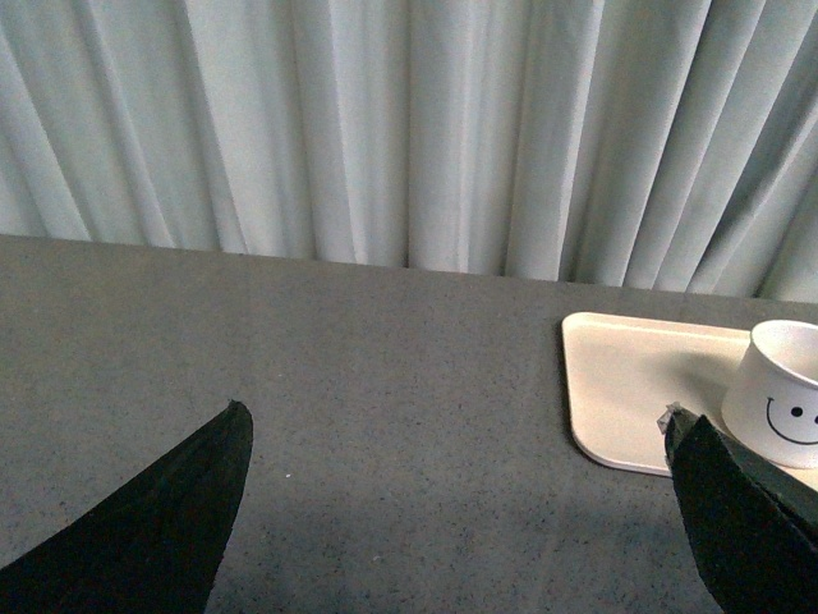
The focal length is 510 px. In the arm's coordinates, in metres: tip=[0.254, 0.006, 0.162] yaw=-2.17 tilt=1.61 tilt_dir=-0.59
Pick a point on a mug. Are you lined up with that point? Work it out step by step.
Mug: at (771, 399)
Going straight down, the gripper lands: below the picture
Gap right in the picture ≈ 0.259 m
Gap up in the picture ≈ 0.215 m
Picture right, in the arm's axes = (cos(yaw), sin(yaw)) = (cos(-2.17), sin(-2.17)) = (-0.564, -0.826)
Picture up, in the arm's axes = (-sin(yaw), cos(yaw)) = (0.826, -0.564)
Move = gap right × picture right + gap up × picture up = 0.259 × (-0.564, -0.826) + 0.215 × (0.826, -0.564) = (0.032, -0.335) m
Target = tip + move = (0.254, 0.006) + (0.032, -0.335) = (0.286, -0.329) m
Distance to move = √(0.032² + (-0.335)²) = 0.337 m
Lined up (within 0.02 m)? 0.337 ≥ 0.02, so no
